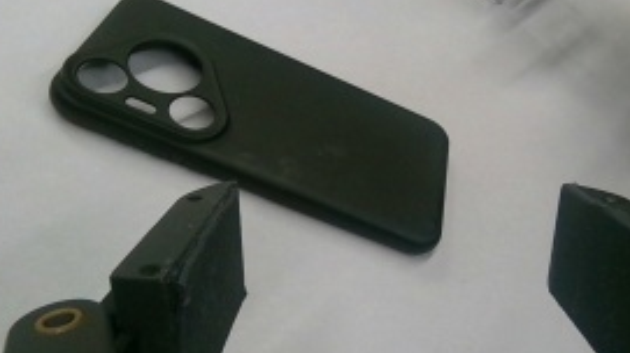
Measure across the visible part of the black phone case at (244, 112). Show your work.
Physical size: about 16.2 cm
Edges: (81, 46), (443, 193)
Apparent size = sqrt((443 - 81)^2 + (193 - 46)^2) = 391 px
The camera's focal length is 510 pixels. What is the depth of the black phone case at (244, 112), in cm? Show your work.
Distance = focal length * physical size / apparent size = 510 * 16.2 / 391 = 21.1 cm
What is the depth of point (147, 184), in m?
0.19
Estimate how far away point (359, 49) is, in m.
0.28
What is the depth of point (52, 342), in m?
0.06
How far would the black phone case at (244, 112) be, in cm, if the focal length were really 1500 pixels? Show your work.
Distance = focal length * physical size / apparent size = 1500 * 16.2 / 391 = 62.1 cm
